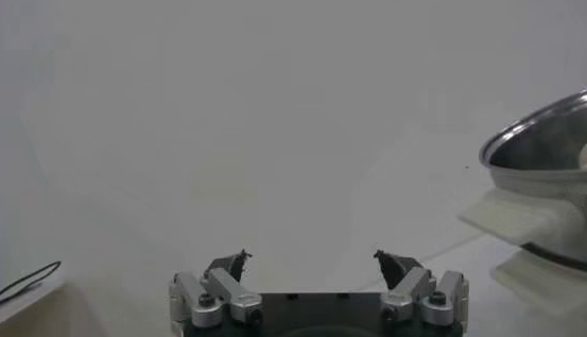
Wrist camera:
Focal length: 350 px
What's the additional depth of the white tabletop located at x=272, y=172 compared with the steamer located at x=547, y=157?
25.0 cm
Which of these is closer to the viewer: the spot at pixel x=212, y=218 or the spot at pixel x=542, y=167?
the spot at pixel x=542, y=167
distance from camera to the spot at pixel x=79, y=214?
61.3 cm
